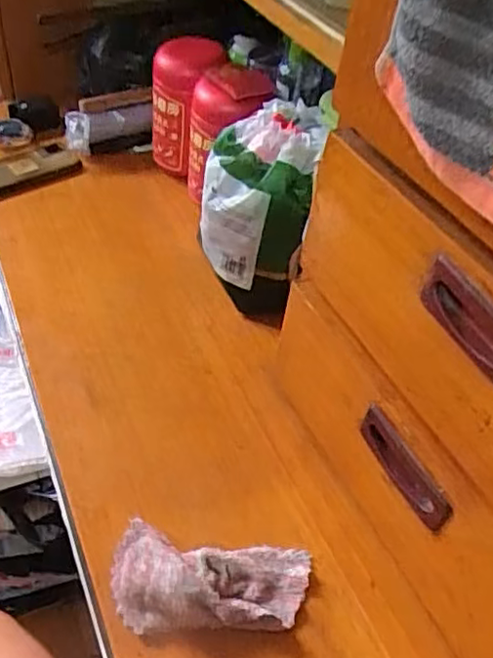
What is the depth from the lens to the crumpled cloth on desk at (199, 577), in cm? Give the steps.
Edges: (110, 570), (301, 607)
Physical size across the line of sight ≈ 15.8 cm
Apparent size = √((301 − 110)² + (607 − 570)²) = 195 px
Focal length ≈ 620 px
Distance = focal length × physical size / apparent size = 620 × 15.8 / 195 = 50.2 cm
